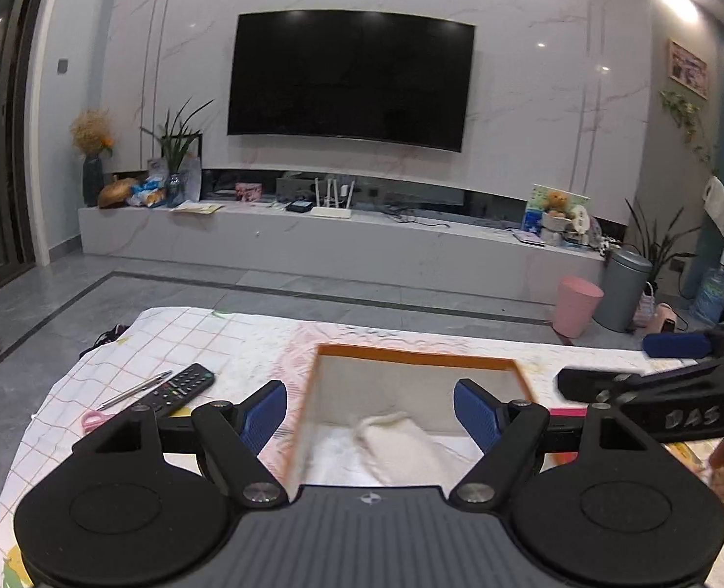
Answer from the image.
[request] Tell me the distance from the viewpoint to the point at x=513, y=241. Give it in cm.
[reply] Its depth is about 170.3 centimeters.
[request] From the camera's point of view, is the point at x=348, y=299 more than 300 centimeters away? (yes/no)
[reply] no
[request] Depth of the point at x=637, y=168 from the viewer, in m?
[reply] Around 1.665 meters.
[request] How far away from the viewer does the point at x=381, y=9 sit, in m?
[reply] That's 1.446 meters.
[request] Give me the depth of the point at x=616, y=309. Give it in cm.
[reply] About 157.4 centimeters.
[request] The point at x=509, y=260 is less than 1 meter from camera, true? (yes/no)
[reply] no
